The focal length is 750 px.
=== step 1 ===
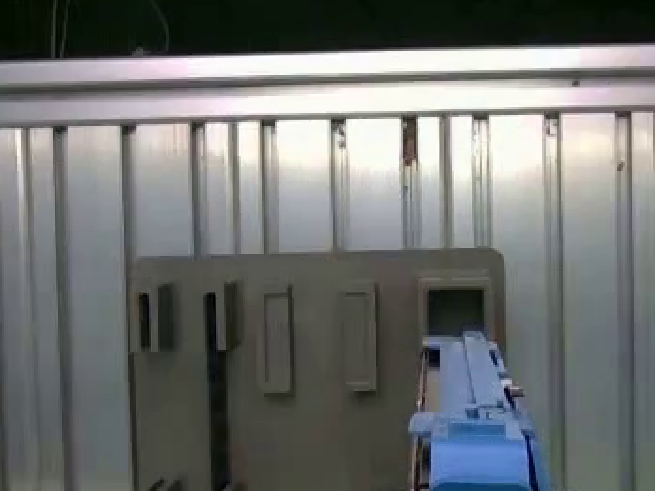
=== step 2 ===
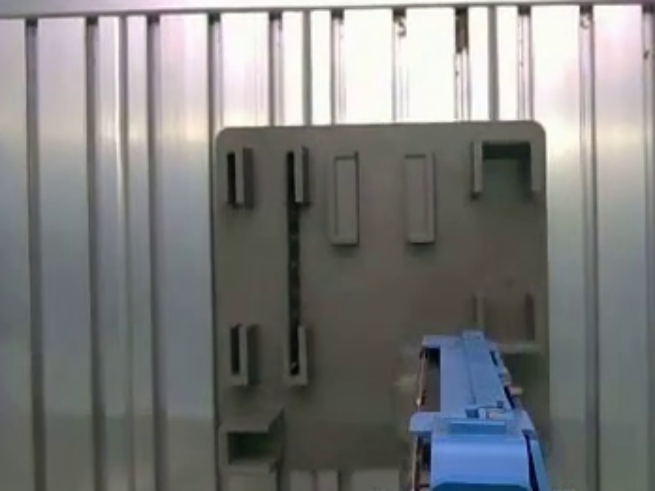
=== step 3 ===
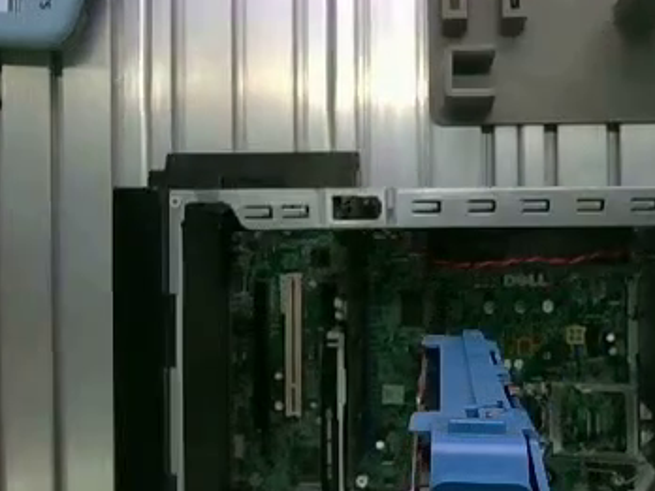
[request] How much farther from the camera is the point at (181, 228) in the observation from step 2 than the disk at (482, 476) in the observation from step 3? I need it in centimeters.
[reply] 37.2
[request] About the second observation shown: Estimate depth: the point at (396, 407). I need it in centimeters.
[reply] 47.2
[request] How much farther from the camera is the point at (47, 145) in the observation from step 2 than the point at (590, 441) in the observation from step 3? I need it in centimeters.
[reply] 7.2
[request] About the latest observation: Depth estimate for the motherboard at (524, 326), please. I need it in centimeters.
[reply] 44.5
